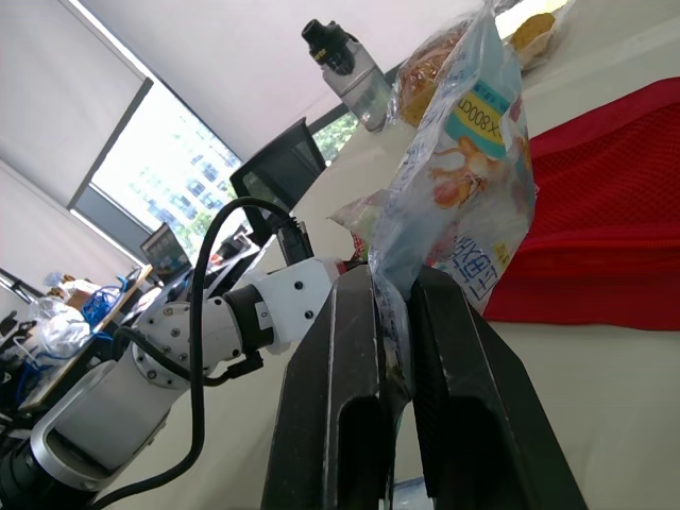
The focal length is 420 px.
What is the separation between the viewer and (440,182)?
82 mm

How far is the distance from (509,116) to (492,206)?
2.2 centimetres

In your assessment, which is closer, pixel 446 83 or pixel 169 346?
pixel 446 83

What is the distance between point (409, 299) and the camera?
0.078 m

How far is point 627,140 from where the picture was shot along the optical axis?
26.2 centimetres

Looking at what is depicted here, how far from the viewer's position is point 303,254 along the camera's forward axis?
293mm

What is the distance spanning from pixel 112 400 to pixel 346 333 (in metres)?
0.255

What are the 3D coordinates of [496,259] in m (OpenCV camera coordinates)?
(0.042, 0.001, 0.112)

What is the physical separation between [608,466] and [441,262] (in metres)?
0.131

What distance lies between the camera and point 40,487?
0.239 meters

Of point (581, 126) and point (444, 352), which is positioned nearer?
point (444, 352)

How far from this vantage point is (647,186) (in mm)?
229

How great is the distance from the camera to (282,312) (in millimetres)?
276

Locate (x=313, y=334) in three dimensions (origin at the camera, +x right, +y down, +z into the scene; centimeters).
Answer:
(-0.4, 1.3, 6.7)

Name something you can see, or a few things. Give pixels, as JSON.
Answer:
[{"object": "clear snack packet", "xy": [468, 169]}]

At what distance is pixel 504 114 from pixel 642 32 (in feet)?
1.310

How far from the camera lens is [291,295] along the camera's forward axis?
27.4 cm

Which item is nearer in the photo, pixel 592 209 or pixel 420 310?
pixel 420 310
